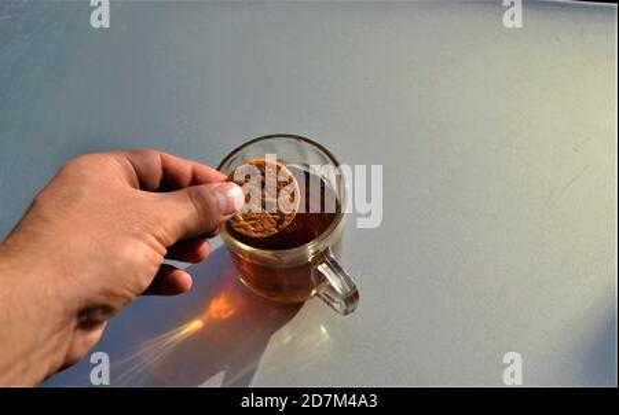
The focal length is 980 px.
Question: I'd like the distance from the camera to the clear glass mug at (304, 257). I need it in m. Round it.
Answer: That's 0.60 m.

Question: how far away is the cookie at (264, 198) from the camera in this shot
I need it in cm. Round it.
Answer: It's about 63 cm away.

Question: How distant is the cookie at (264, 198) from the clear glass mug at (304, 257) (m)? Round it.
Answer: approx 0.05 m

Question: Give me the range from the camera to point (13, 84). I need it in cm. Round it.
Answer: About 74 cm.

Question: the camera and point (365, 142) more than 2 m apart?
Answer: no

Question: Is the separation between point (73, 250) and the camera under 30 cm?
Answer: no

